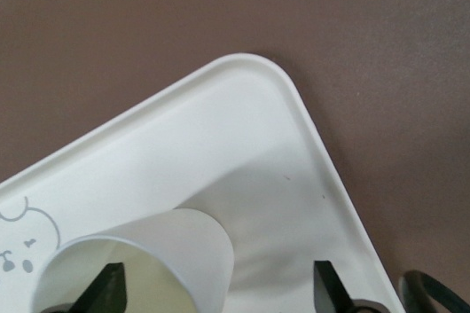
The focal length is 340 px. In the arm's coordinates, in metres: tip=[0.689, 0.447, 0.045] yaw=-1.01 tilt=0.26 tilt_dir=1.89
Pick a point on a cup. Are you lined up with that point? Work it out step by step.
Cup: at (177, 259)
Where the gripper would land: (218, 269)
Error right in the image: about -0.008 m
Error up in the image: about 0.016 m
Image right, in the arm's axes = (cos(yaw), sin(yaw)) = (cos(-1.01), sin(-1.01)) = (0.532, -0.847)
Image up, in the arm's axes = (-sin(yaw), cos(yaw)) = (0.847, 0.532)
Move = error right * image right + error up * image up = -0.008 * (0.532, -0.847) + 0.016 * (0.847, 0.532) = (0.009, 0.015) m
Target = tip + move = (0.689, 0.447) + (0.009, 0.015) = (0.698, 0.462) m
Length of the move = sqrt(0.009^2 + 0.015^2) = 0.017 m
Lined up (within 0.02 m)? 0.017 < 0.02, so yes
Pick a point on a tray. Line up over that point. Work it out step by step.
Tray: at (248, 125)
Where the gripper would land: (218, 269)
Error right in the image: about 0.006 m
Error up in the image: about 0.068 m
Image right, in the arm's axes = (cos(yaw), sin(yaw)) = (cos(-1.01), sin(-1.01)) = (0.532, -0.847)
Image up, in the arm's axes = (-sin(yaw), cos(yaw)) = (0.847, 0.532)
Move = error right * image right + error up * image up = 0.006 * (0.532, -0.847) + 0.068 * (0.847, 0.532) = (0.061, 0.031) m
Target = tip + move = (0.689, 0.447) + (0.061, 0.031) = (0.750, 0.478) m
Length of the move = sqrt(0.061^2 + 0.031^2) = 0.068 m
Lined up before moving (within 0.02 m)? 0.068 >= 0.02, so no
